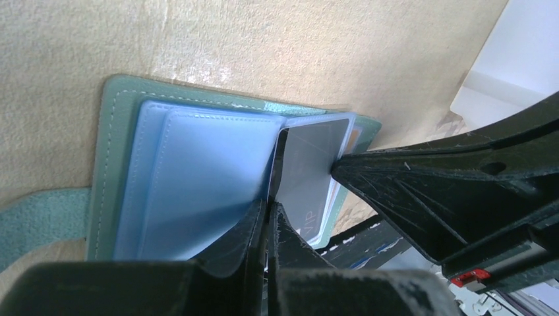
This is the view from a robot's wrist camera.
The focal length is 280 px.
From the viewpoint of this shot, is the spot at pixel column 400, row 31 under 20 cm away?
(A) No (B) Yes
B

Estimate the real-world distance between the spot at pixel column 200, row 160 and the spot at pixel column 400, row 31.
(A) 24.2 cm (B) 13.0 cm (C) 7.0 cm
B

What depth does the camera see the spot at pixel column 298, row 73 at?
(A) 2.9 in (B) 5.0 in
B

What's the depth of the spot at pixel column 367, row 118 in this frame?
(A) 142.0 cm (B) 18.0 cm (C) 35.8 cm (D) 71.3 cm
B

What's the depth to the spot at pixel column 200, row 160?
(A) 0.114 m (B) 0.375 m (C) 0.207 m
A

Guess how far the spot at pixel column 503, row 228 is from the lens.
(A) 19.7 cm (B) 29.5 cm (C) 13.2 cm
C

